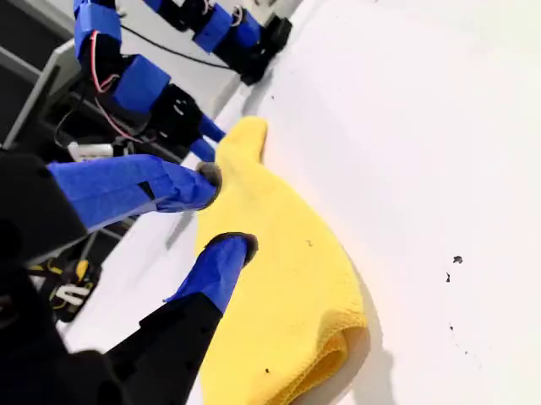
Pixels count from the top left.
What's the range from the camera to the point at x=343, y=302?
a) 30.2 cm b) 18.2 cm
b) 18.2 cm
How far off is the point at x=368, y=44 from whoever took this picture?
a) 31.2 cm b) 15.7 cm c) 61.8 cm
a) 31.2 cm
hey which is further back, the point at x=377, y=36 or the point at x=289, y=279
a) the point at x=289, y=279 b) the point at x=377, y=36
b) the point at x=377, y=36
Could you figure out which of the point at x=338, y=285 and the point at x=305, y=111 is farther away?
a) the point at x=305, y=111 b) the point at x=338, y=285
a) the point at x=305, y=111
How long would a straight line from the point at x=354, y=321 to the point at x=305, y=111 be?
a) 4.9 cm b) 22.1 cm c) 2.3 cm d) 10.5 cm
b) 22.1 cm
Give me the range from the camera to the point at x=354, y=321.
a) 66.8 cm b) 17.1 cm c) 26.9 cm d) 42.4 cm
b) 17.1 cm
